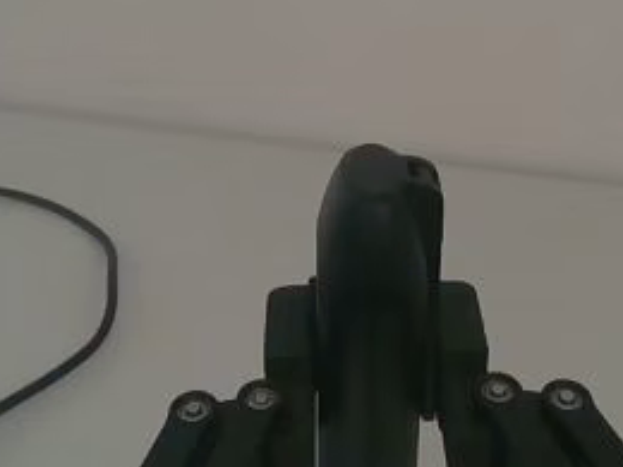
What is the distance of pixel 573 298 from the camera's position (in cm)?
43.8

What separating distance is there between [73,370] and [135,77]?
0.882ft

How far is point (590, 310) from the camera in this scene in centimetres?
43.0

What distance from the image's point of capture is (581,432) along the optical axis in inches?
5.63

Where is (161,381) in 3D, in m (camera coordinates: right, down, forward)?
(-0.060, 0.059, 0.391)

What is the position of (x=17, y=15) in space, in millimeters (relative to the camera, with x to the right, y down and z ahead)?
(-191, -142, 606)

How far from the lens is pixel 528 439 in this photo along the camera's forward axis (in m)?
0.143

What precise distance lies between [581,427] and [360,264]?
1.65 inches

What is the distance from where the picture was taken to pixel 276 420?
0.152m

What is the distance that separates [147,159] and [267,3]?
0.119m

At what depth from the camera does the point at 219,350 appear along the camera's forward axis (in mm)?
408

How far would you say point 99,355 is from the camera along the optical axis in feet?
1.321

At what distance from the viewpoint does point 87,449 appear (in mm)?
359

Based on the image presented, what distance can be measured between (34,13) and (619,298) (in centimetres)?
40.0

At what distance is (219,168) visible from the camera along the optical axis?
0.540 meters

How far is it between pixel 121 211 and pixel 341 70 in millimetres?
168

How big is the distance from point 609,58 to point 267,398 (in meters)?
0.442

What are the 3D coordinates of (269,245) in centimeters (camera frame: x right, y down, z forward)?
(-2.1, 0.5, 47.7)
